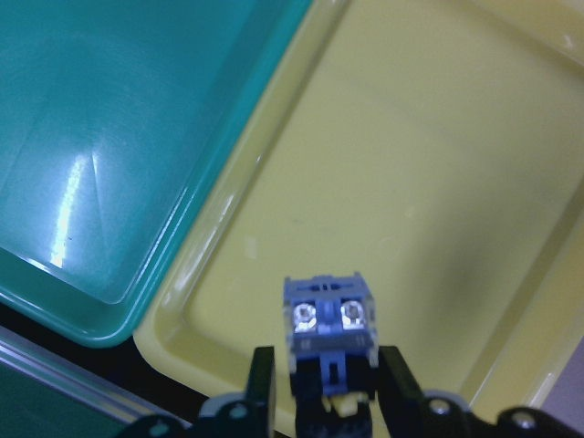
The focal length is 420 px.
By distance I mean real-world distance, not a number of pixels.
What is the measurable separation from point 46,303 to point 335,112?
0.220 metres

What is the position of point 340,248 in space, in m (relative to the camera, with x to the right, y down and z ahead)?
(0.032, 0.020, 0.290)

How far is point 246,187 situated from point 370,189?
84mm

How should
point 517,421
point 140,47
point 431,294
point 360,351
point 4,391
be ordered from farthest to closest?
1. point 431,294
2. point 140,47
3. point 4,391
4. point 360,351
5. point 517,421

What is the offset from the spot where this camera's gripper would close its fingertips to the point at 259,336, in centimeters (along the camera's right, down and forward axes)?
(-3.6, 2.4, 13.4)

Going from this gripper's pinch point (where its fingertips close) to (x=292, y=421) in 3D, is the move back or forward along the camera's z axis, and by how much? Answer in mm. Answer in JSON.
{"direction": "forward", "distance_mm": 111}

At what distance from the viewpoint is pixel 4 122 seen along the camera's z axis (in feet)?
0.904

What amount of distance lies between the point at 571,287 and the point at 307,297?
9.13 inches

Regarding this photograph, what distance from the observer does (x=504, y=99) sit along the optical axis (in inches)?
11.14

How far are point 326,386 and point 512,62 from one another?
10.06 inches

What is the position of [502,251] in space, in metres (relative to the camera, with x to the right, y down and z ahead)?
(0.144, 0.022, 0.293)

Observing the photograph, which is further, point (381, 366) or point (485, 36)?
point (485, 36)

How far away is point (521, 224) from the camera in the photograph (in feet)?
0.956

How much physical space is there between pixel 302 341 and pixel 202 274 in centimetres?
17.0

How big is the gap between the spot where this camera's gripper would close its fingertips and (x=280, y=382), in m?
0.143

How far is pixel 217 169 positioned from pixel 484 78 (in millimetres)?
186

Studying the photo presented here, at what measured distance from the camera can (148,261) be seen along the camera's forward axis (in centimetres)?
27.8

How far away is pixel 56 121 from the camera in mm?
276

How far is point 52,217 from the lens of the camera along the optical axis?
0.921 ft

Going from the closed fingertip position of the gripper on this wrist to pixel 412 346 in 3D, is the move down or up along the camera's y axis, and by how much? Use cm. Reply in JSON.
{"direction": "down", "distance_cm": 3.2}

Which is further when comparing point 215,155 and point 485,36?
point 485,36

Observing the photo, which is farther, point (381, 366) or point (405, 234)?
point (405, 234)

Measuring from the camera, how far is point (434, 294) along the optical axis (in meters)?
0.295

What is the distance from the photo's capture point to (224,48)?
0.898ft

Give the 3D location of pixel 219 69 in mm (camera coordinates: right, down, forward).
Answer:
(-48, -97, 275)

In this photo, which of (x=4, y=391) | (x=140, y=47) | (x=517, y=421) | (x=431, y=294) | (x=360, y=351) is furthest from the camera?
(x=431, y=294)

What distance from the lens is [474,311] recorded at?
0.972 feet
